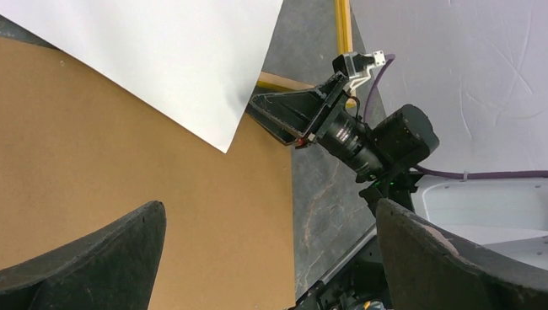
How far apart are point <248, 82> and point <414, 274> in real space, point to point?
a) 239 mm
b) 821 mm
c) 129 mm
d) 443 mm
d)
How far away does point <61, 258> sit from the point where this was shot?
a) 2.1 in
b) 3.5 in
b)
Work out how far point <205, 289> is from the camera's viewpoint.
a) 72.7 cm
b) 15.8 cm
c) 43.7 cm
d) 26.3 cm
c)
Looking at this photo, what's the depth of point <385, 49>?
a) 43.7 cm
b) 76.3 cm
b)
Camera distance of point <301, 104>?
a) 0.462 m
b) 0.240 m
a)
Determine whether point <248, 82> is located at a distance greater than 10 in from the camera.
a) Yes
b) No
a)
